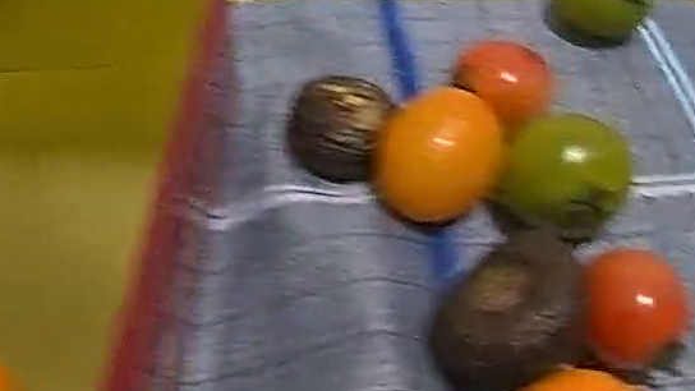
With zero at the image's left edge, would a horizontal ruler reading at the red tomato at (639, 308) exceed one at the dark fruit at (505, 325)?
Yes.
Suppose the dark fruit at (505, 325) gets carried past the red tomato at (639, 308) to its far side. Would it go left or right across the image?
Right.
